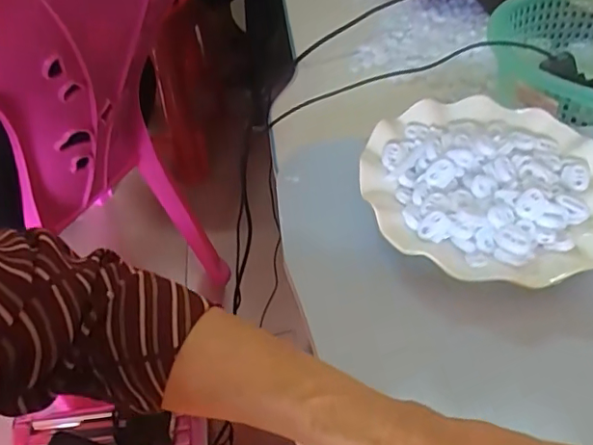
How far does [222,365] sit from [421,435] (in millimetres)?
99

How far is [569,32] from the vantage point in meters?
0.638

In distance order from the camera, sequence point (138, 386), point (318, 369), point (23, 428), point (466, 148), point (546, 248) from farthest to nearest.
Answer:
point (23, 428)
point (466, 148)
point (546, 248)
point (138, 386)
point (318, 369)

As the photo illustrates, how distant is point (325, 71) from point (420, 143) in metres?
0.287

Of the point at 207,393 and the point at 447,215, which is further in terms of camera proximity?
the point at 447,215

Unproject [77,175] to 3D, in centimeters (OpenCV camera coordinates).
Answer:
(-32.9, -7.0, 83.0)

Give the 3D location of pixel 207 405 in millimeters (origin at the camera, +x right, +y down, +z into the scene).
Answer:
(-47, 97, 286)

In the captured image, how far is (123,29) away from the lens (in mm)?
650

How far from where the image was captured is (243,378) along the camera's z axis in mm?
263

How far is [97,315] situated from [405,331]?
185mm

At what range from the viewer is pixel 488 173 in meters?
0.390

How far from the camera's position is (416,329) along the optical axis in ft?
1.134

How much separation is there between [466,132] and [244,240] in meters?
0.363

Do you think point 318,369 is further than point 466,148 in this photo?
No

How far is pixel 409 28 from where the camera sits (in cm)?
70.1

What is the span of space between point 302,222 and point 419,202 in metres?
0.085

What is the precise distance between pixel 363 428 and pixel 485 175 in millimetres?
220

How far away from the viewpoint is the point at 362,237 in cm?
38.2

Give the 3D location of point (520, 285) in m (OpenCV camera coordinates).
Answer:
(0.139, 0.039, 0.340)

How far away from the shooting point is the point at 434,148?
407 mm

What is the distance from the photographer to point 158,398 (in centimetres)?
29.6

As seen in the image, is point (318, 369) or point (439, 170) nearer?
point (318, 369)

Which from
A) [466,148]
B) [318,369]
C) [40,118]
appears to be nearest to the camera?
[318,369]
